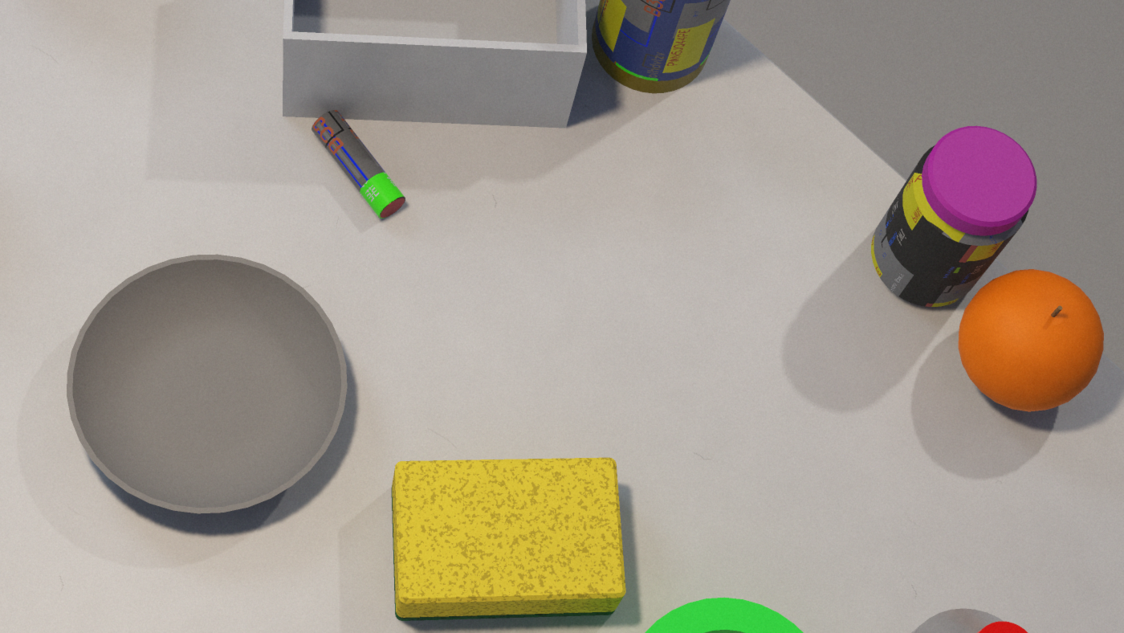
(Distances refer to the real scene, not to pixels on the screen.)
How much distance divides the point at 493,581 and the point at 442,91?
0.913 feet

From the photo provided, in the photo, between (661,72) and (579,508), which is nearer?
(579,508)

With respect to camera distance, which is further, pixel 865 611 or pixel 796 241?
pixel 796 241

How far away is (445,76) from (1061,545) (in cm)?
42.1

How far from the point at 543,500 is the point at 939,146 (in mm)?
277

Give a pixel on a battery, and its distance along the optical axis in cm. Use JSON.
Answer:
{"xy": [358, 164], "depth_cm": 111.4}

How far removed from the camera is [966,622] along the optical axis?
0.940m

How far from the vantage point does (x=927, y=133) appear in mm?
2007

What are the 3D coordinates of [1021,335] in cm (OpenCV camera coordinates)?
(24.3, 1.0, 107.1)

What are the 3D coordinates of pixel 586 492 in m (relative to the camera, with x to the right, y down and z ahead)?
(0.013, 0.090, 1.037)

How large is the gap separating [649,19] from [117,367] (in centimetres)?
34.1

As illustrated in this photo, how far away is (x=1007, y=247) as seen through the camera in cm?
197.0

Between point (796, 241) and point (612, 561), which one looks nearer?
point (612, 561)

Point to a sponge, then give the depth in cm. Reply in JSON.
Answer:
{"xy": [507, 538], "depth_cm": 102.2}

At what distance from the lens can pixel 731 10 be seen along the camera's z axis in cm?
203.3

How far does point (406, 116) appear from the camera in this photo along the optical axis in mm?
1142

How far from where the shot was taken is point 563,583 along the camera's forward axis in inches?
40.03

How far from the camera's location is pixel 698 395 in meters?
1.107

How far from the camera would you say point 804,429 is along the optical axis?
3.632 ft
